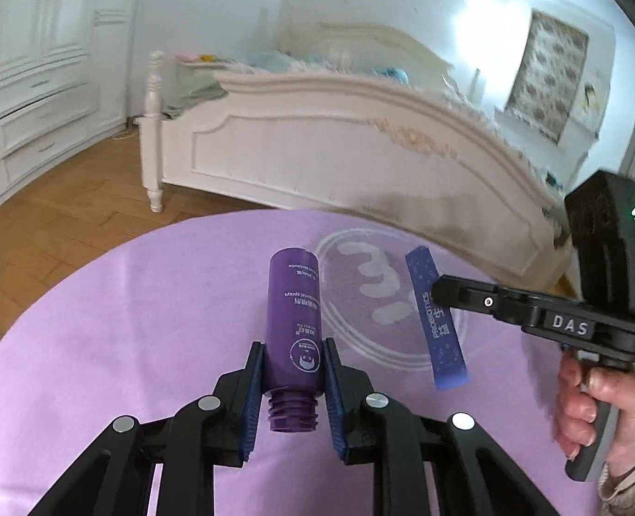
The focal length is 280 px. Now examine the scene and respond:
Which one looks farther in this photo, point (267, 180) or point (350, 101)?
point (267, 180)

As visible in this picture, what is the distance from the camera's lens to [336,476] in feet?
0.379

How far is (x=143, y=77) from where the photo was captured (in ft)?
5.827

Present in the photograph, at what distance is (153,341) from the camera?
0.143 metres

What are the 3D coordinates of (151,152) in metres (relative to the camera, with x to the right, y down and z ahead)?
(-0.652, -0.440, 0.943)

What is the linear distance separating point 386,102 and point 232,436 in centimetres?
95.2

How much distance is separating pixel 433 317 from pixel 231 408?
0.148m

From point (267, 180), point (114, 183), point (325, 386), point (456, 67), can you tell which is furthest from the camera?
point (456, 67)

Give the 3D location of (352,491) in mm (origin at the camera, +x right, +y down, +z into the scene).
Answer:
(22, 120, 110)

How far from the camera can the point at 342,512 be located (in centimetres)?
10.0

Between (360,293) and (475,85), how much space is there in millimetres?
3060

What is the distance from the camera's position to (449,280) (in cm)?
17.4

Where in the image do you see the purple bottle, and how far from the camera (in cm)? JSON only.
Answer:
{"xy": [293, 313], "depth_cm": 11.7}

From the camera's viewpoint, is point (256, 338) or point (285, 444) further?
point (256, 338)

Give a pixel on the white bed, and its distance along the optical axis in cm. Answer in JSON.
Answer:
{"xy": [346, 157], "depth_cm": 94.8}

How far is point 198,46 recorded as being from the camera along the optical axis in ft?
6.205

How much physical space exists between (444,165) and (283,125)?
0.577 meters

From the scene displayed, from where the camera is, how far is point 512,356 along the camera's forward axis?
218 mm

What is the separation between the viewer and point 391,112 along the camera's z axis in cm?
81.9
